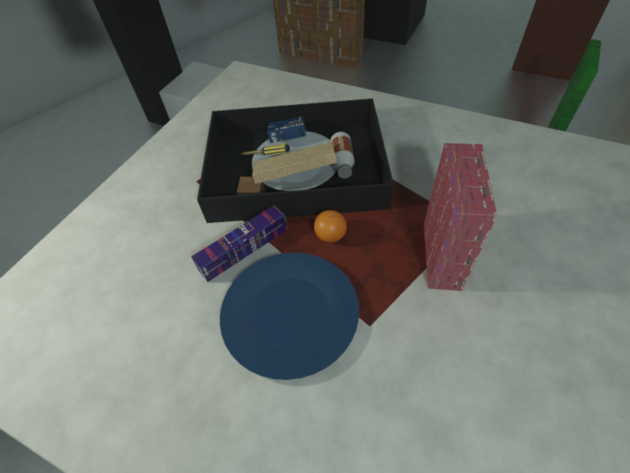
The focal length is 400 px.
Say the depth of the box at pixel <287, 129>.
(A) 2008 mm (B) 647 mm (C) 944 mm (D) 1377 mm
C
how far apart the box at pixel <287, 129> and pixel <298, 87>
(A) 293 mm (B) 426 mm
A
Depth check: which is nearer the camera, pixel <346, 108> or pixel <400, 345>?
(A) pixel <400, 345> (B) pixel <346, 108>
A
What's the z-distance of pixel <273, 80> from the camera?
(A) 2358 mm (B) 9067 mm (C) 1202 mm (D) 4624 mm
C
